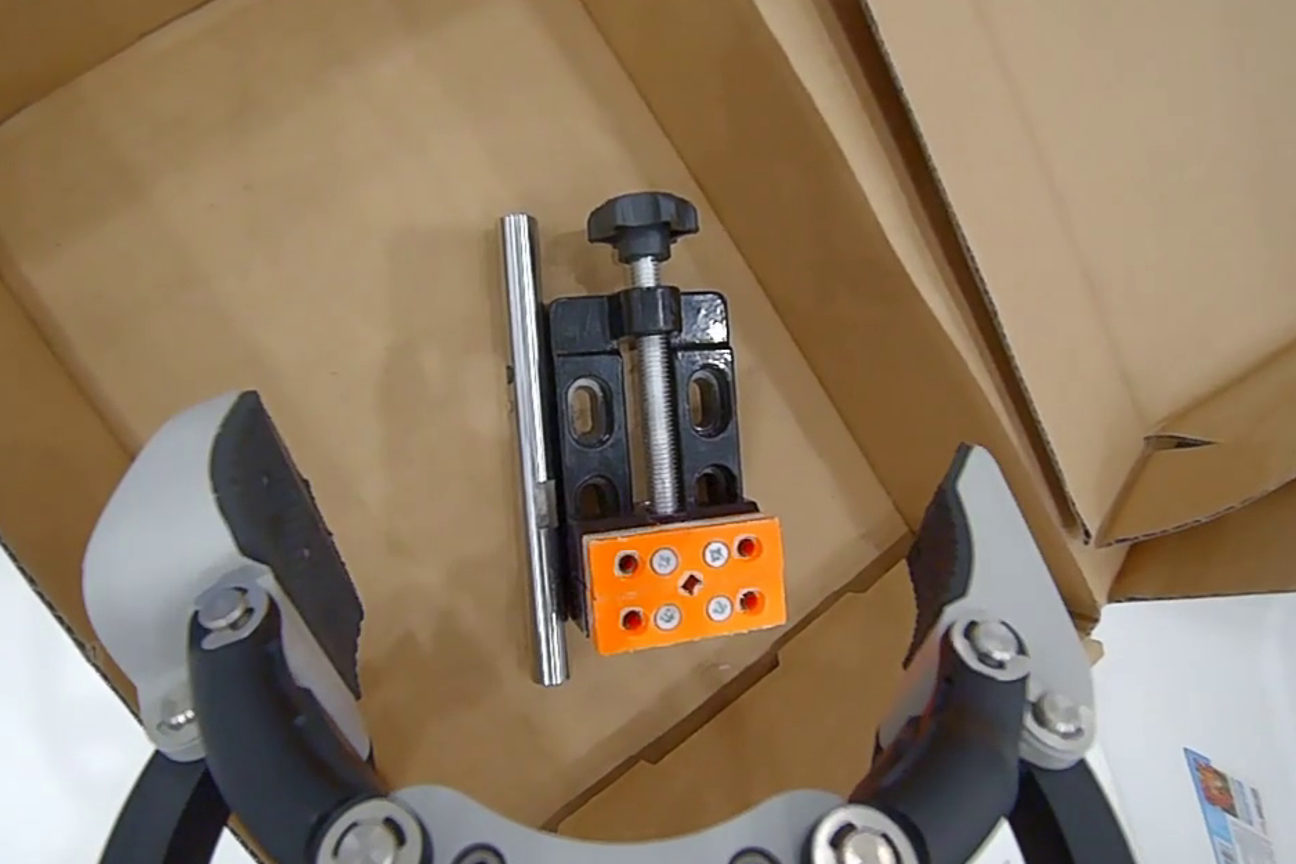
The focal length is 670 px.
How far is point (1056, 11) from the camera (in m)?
0.207
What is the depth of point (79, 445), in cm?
17.4
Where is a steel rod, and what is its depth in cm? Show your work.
Pixel: (528, 448)
Opposite edges: (514, 215), (552, 686)
Span in the image = sqrt((552 - 514)**2 + (686 - 215)**2) = 473 px
True span ~ 15.0 cm
Depth = focal length * true span / span in the image = 670 * 15.0 / 473 = 21.2 cm
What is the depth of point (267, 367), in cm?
20.5
